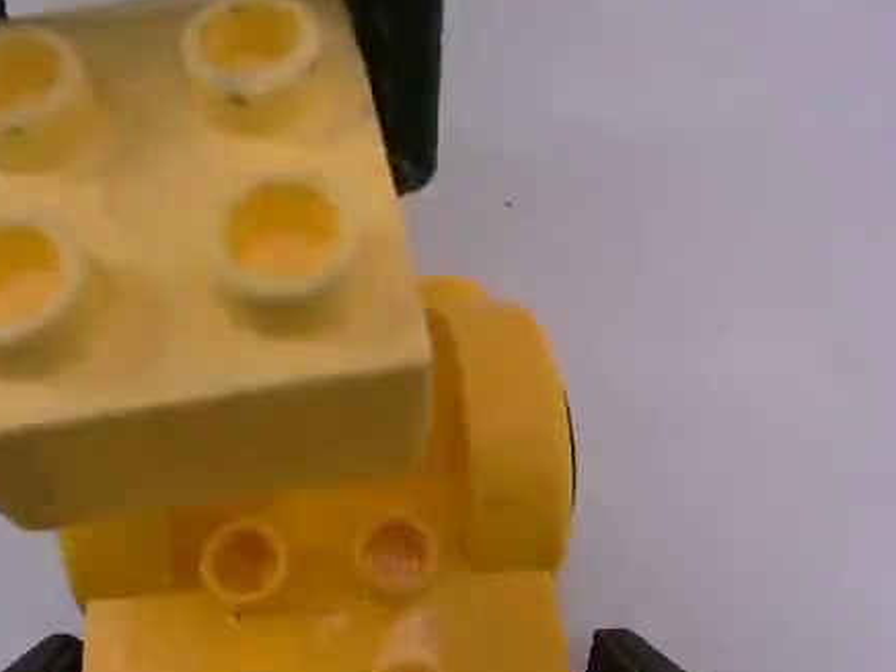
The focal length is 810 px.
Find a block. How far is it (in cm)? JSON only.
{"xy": [171, 317], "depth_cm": 5.0}
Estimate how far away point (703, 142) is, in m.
0.155
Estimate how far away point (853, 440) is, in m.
0.121
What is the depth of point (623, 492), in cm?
11.6
